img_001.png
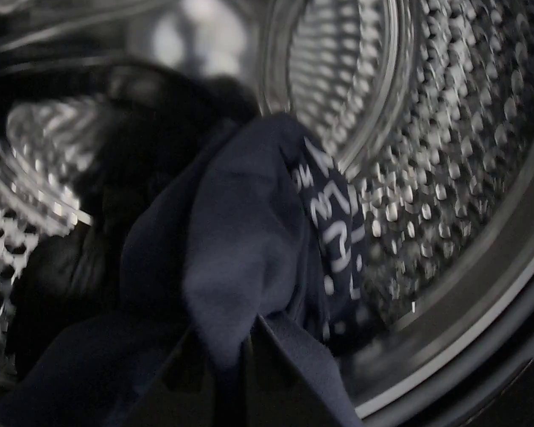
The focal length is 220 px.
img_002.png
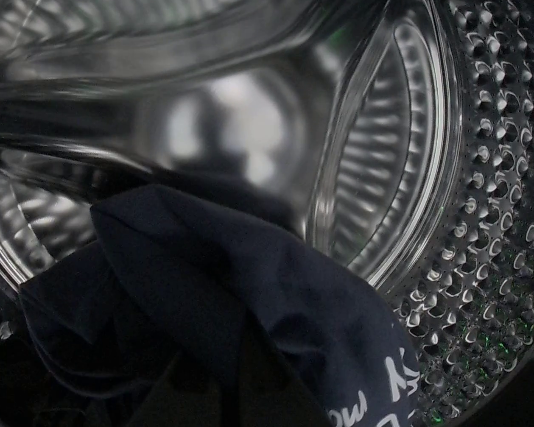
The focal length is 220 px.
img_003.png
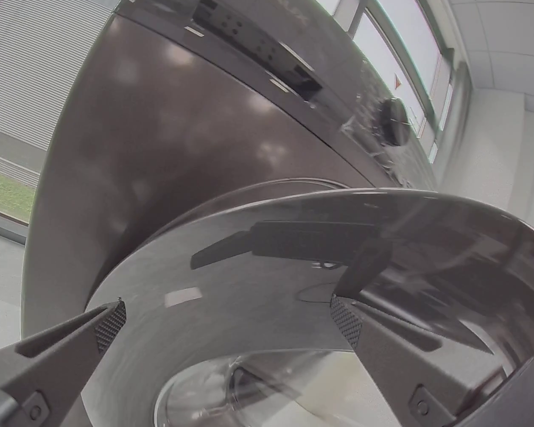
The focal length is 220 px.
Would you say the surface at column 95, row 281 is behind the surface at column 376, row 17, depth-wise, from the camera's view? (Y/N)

N

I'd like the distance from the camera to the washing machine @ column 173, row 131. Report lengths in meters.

0.135m

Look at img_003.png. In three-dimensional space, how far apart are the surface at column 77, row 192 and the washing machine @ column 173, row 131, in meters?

0.082m

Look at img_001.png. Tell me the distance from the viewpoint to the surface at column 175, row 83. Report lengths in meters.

0.142m

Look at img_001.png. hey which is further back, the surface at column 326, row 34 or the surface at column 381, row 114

the surface at column 381, row 114

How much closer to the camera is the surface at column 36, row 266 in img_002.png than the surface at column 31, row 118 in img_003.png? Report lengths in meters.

0.336m

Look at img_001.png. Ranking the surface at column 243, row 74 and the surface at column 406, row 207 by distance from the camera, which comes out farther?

the surface at column 406, row 207

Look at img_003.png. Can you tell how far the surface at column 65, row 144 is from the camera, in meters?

0.100m

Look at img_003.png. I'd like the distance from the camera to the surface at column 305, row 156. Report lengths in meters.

0.199m

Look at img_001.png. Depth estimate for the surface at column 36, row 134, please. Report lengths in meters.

0.132m

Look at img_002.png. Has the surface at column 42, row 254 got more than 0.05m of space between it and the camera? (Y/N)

Y

